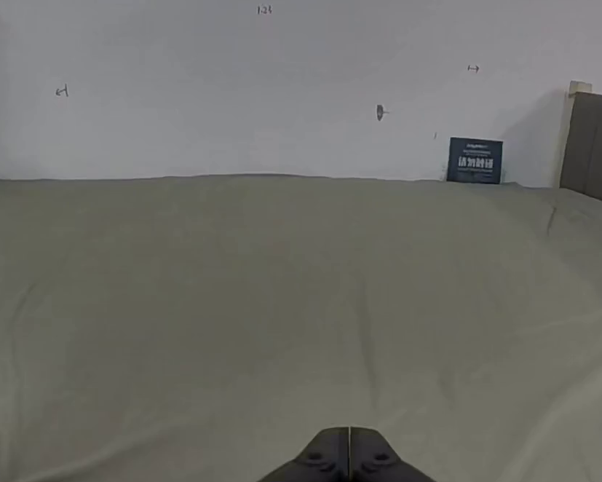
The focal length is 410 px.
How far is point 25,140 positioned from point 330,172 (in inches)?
40.23

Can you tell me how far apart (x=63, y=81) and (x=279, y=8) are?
696 mm

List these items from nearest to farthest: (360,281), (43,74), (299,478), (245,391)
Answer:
(299,478), (245,391), (360,281), (43,74)

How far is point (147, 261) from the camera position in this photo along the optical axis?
0.609m

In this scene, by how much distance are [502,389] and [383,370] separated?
0.400ft

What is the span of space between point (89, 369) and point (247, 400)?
0.170m

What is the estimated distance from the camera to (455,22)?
1025 millimetres

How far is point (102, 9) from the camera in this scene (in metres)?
1.030

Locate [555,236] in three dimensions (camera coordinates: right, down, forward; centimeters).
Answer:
(48.1, -1.1, 68.7)

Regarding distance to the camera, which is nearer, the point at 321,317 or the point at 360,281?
the point at 321,317

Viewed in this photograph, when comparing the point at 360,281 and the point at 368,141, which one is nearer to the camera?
the point at 360,281

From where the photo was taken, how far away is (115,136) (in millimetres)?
1171

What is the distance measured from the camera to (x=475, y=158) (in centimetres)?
117.0

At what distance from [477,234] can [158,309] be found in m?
0.551

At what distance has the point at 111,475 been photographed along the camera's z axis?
0.271 metres

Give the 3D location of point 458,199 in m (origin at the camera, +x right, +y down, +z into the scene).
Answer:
(0.374, -0.102, 0.933)

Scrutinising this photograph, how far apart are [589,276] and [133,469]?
651 millimetres

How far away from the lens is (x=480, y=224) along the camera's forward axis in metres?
0.757

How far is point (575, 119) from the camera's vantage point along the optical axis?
100.4cm

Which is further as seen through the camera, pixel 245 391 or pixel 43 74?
pixel 43 74

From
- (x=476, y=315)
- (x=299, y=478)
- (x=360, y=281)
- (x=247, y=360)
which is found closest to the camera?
(x=299, y=478)

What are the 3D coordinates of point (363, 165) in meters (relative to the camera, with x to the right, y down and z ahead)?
(0.181, -0.222, 1.190)

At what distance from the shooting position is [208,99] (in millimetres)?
1130
